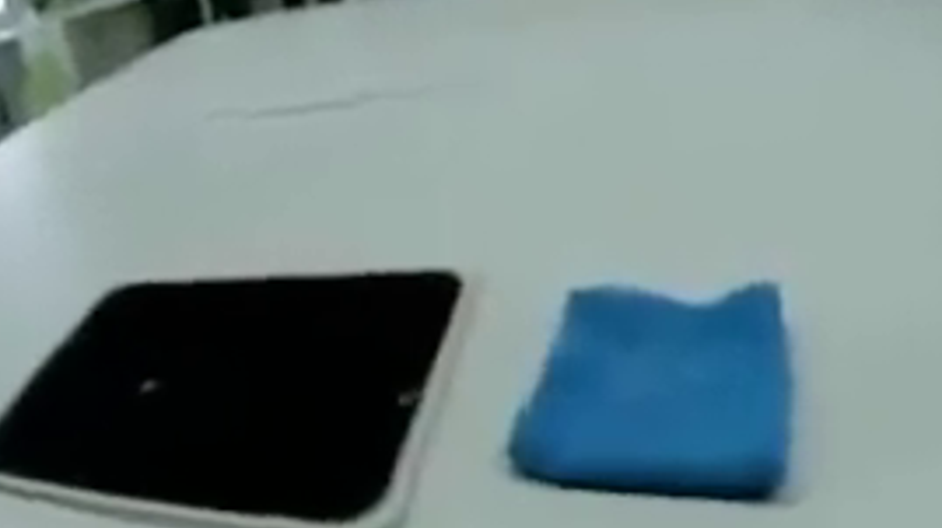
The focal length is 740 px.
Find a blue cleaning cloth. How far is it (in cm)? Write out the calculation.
Pixel: (660, 396)
Edges: (537, 391), (789, 391)
Apparent span = 789 - 537 = 252 px
Real span ≈ 9.2 cm
Depth = focal length · real span / apparent span = 740 · 9.2 / 252 = 27.0 cm
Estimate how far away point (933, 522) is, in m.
0.210
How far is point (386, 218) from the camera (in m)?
0.437
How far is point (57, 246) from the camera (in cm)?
47.2
